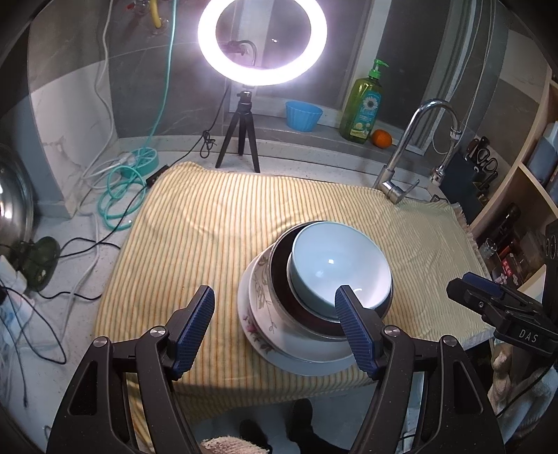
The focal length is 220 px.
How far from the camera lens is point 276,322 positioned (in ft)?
0.80

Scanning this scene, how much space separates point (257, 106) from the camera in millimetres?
597

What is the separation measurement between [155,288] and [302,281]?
0.721 ft

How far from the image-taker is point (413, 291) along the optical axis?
1.102 ft

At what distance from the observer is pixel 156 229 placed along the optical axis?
331 mm

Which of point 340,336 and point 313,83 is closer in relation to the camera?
point 340,336

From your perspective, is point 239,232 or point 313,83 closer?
point 239,232

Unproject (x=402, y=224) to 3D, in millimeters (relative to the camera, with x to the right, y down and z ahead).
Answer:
(311, -18, 459)

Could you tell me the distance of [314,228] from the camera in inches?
8.91

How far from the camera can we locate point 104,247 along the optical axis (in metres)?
0.32

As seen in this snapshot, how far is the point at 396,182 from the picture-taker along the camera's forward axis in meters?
0.66

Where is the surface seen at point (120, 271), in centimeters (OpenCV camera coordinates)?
(-24.1, 6.2, 26.7)

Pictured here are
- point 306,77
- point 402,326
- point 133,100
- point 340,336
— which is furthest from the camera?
point 306,77

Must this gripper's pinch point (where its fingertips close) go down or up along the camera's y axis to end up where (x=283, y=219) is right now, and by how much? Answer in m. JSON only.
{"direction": "up", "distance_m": 0.058}

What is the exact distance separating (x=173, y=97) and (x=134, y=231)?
383mm

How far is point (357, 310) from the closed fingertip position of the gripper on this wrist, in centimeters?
5.5

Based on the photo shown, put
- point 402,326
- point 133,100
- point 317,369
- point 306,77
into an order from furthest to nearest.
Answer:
point 306,77, point 133,100, point 402,326, point 317,369

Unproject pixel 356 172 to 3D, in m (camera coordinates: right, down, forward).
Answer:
(0.263, -0.190, 0.639)

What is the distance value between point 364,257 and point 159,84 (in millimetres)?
613

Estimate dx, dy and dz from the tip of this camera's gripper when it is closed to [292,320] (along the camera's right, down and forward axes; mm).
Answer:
(15, 44, 49)

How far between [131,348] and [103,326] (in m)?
0.25

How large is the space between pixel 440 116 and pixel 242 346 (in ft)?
3.19

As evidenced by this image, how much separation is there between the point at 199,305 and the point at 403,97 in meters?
0.91

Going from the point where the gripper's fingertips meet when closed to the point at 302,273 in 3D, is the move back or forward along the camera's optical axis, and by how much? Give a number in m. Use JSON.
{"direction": "forward", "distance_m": 0.051}

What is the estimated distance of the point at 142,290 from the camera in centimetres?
26.1

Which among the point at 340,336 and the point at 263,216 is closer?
the point at 340,336

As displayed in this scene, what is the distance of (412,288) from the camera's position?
1.111 feet
